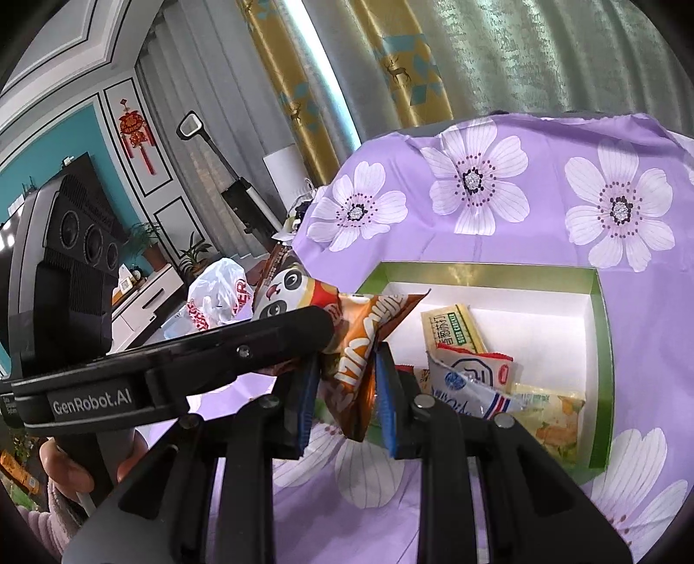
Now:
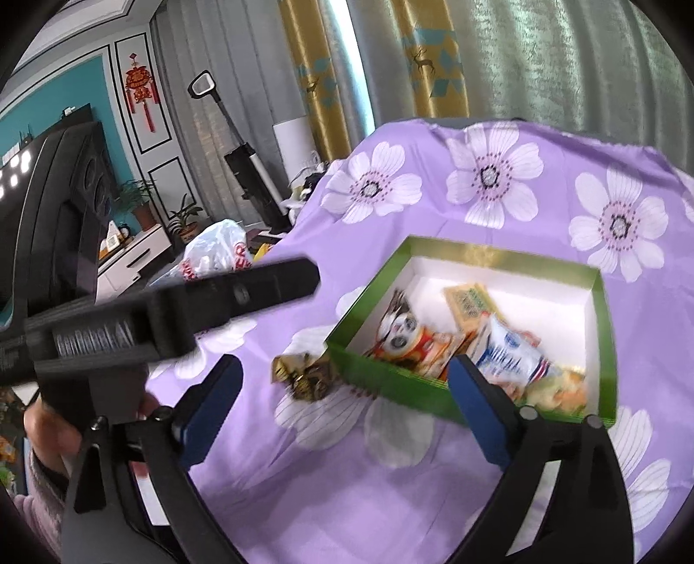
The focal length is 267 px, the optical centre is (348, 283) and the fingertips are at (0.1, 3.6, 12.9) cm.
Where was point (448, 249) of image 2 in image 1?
[426, 271]
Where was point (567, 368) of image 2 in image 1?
[560, 395]
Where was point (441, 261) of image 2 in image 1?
[421, 284]
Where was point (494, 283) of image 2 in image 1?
[479, 301]
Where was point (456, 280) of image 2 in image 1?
[436, 304]
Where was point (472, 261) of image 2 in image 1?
[452, 281]
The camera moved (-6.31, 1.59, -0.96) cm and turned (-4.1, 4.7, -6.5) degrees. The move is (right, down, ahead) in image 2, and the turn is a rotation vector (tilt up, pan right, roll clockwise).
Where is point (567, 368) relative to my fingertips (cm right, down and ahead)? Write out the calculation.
Match in image 1: (560, 395)
Lens distortion: too large to triangulate
Depth ≈ 19.1 cm
Right of the camera ≈ 22.1 cm
Down from the camera ≈ 8.6 cm
Offset = (right, down, depth) − fingertips = (22.1, 8.6, 19.1) − (0.1, 3.6, 12.9) = (22.0, 5.0, 6.2) cm
Between the fingers? no
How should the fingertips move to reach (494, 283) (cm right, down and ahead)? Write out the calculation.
Match in image 1: (479, 301)
Lens distortion: too large to triangulate
Depth ≈ 31.3 cm
Right of the camera ≈ 19.2 cm
Down from the camera ≈ 0.0 cm
Offset = (right, down, depth) − fingertips = (19.2, 0.0, 31.3) − (0.1, 3.6, 12.9) = (19.1, -3.6, 18.4) cm
Between the fingers? no
